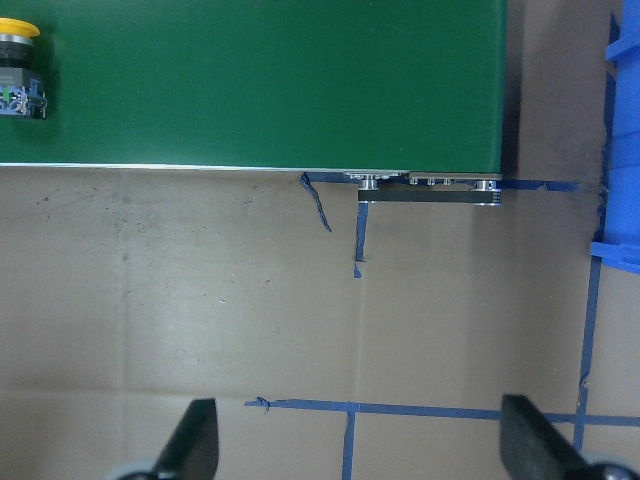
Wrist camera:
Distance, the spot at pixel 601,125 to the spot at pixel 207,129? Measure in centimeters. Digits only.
37.8
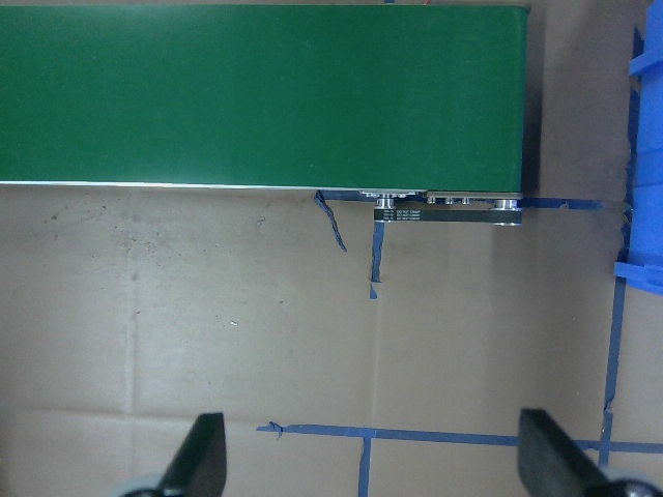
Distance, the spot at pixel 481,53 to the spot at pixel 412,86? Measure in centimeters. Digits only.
6.1
